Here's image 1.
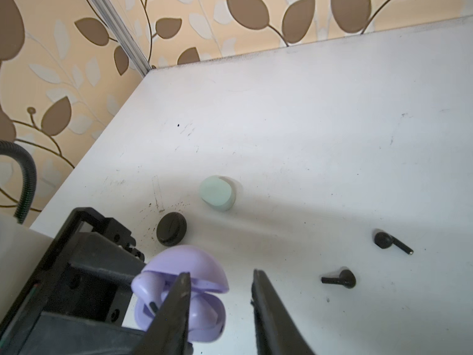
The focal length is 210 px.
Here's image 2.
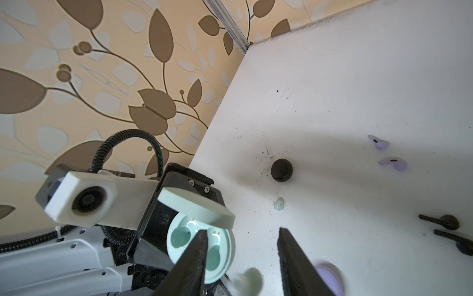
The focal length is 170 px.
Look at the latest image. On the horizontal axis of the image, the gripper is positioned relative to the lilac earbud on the left.
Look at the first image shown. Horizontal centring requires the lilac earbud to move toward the right.
